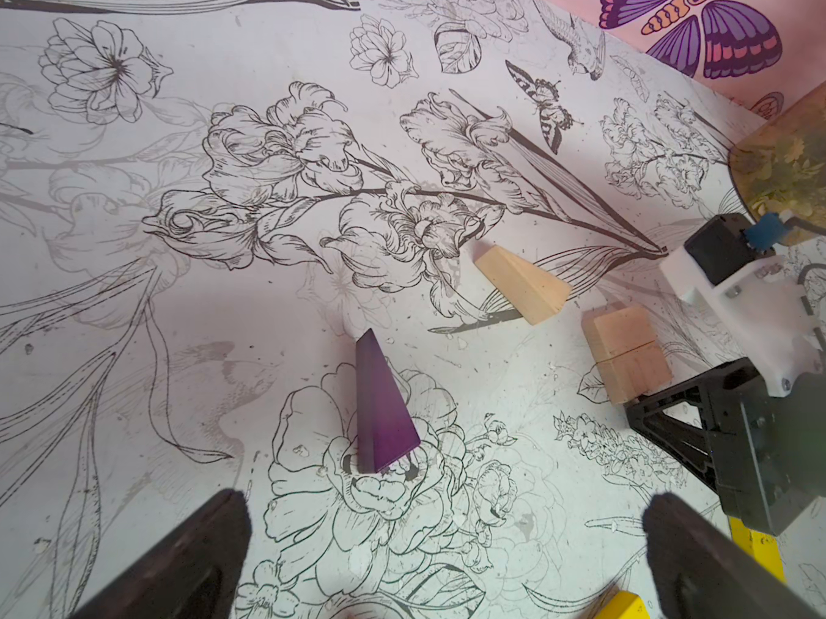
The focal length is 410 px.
Is the tan rectangular block @ <617, 331> within a radius of 40 cm around the gripper fingertips? (yes/no)
Answer:
Yes.
